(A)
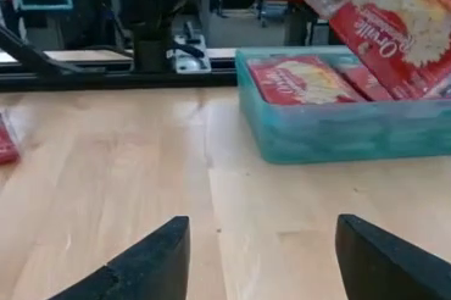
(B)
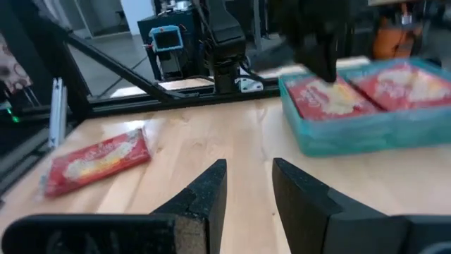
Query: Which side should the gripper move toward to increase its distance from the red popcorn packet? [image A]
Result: left
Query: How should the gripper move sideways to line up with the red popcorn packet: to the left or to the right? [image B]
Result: left
